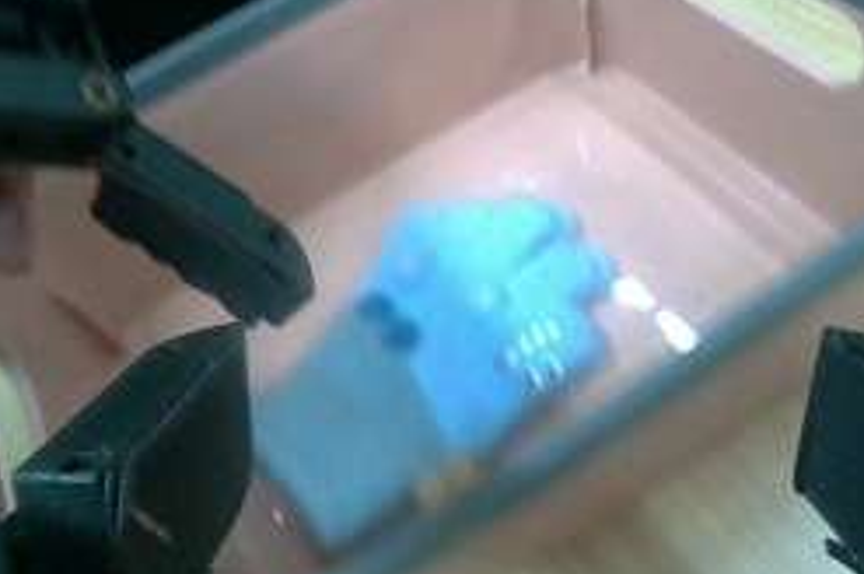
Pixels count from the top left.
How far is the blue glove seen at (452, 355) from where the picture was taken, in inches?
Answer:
~9 inches.
